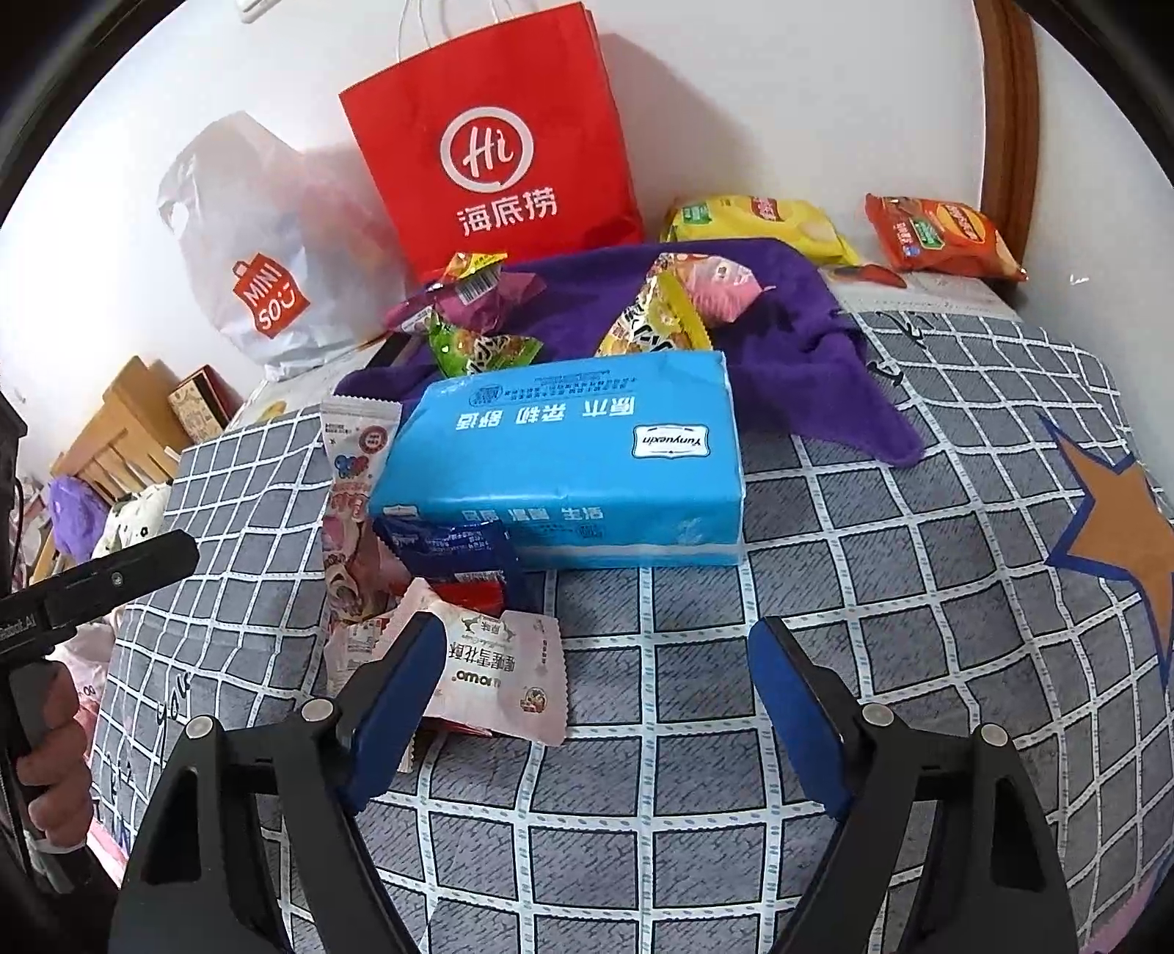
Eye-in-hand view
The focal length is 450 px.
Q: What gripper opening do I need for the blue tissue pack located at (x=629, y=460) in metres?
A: 0.092 metres
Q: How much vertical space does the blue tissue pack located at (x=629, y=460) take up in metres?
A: 0.058 metres
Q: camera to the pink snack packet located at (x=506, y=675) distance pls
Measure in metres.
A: 0.147 metres
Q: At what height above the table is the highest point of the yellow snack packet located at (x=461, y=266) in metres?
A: 0.073 metres
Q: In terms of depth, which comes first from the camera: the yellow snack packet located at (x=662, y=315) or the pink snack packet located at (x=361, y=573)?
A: the pink snack packet
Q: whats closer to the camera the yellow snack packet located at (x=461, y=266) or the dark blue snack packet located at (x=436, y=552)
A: the dark blue snack packet
